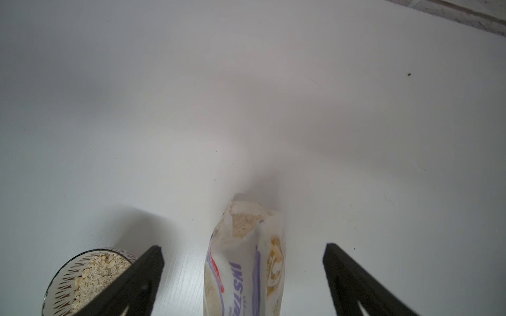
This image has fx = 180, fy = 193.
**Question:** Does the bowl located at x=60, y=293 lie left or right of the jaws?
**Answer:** left

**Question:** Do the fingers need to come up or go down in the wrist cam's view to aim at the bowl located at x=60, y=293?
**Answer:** down

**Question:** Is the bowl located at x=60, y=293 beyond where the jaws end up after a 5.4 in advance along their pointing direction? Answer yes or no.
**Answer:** No.

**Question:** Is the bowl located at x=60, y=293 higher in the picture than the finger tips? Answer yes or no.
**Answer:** No.

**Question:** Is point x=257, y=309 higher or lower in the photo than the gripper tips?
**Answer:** Lower.

